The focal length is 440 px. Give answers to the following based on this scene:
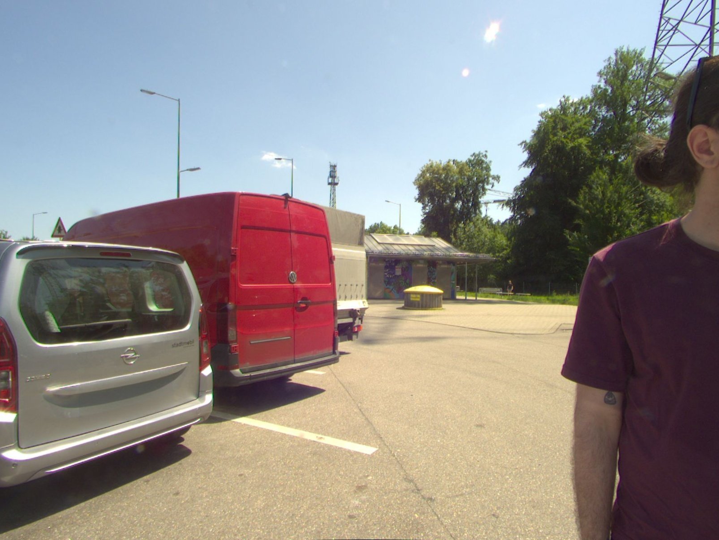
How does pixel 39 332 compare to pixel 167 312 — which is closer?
pixel 39 332

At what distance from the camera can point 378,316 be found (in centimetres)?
1886

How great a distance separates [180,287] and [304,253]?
2081 millimetres

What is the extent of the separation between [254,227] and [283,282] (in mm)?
749

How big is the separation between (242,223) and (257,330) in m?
1.18

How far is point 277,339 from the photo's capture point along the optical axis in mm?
5308

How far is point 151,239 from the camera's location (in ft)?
19.4

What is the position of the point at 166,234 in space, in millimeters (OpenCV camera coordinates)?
(-2478, -435, 5695)

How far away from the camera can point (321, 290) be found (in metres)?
5.98

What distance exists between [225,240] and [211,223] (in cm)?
32

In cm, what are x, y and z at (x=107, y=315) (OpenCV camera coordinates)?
(-188, 32, 330)

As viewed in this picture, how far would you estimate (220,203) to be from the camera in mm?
5151

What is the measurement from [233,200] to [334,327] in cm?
219

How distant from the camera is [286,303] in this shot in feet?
17.8

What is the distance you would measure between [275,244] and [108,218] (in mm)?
3137

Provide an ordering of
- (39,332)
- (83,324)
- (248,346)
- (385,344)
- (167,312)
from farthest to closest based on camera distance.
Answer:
(385,344) > (248,346) > (167,312) > (83,324) > (39,332)

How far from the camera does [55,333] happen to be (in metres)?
3.05

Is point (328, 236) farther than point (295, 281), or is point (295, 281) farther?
point (328, 236)

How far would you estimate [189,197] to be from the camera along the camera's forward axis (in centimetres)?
550

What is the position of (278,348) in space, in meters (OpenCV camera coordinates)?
(-0.99, 0.92, 5.35)

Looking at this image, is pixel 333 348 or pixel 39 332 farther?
pixel 333 348

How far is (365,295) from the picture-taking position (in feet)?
31.3

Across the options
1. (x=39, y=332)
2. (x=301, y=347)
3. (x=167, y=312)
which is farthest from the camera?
(x=301, y=347)
